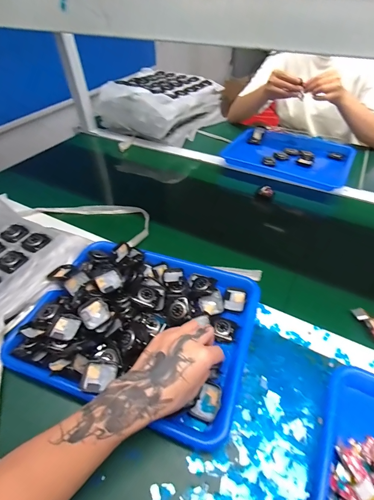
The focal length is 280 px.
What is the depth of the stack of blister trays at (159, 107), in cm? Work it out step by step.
Endpoints: (94, 98), (225, 120)
Actual size: about 48.0 cm
Size in the image = sqrt((225 - 94)^2 + (120 - 98)^2) = 133 px
Depth = focal length * actual size / size in the image = 280 * 48.0 / 133 = 101.1 cm
